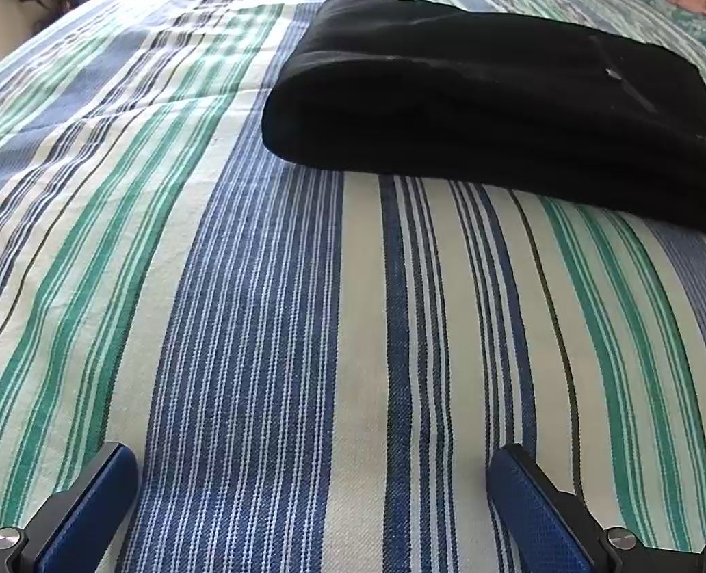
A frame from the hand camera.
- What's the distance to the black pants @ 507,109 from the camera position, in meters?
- 0.153 m
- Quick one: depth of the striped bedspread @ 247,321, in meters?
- 0.129 m
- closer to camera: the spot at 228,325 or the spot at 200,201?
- the spot at 228,325
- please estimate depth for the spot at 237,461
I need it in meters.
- 0.101 m
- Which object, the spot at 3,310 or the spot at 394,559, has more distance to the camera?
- the spot at 3,310
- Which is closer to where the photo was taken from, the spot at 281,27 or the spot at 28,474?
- the spot at 28,474
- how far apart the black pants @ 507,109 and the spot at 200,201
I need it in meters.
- 0.133 m
